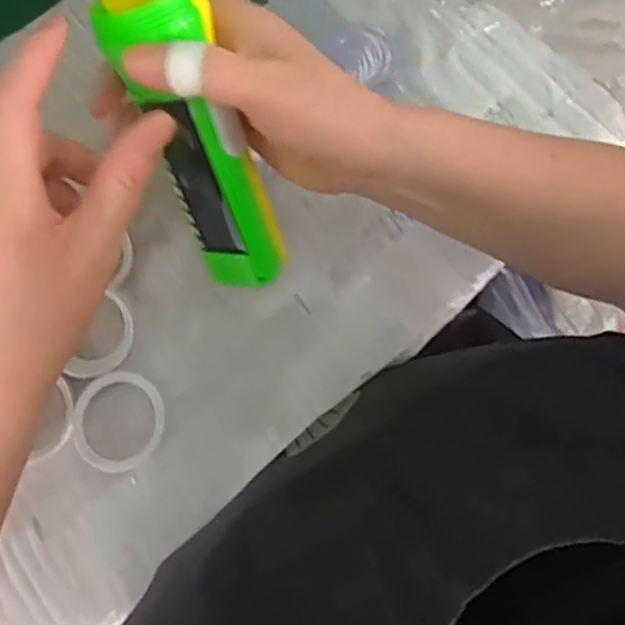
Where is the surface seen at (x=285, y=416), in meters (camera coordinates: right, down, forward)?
(-0.018, 0.055, 0.404)

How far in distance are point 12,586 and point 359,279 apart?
0.837 feet

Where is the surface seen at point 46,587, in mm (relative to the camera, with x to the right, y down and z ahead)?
(-145, 142, 378)

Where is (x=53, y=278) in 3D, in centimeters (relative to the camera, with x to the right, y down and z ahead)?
(-9.8, -1.3, 24.0)

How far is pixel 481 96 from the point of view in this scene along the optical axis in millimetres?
442

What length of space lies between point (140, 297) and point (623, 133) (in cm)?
33.4

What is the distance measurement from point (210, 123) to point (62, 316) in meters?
0.104

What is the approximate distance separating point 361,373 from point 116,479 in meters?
0.152

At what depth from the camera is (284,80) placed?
26.0 centimetres

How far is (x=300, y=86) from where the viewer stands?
26.3cm

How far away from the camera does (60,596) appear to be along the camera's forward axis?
380 millimetres

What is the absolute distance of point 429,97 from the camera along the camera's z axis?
0.437m

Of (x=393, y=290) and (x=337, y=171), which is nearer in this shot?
(x=337, y=171)

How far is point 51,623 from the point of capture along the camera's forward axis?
37.8 cm

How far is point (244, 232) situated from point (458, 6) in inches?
9.93

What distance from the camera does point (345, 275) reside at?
0.417 m

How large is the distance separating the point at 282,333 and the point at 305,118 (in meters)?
0.169

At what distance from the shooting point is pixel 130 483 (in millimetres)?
390

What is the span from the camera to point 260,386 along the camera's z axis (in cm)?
40.4
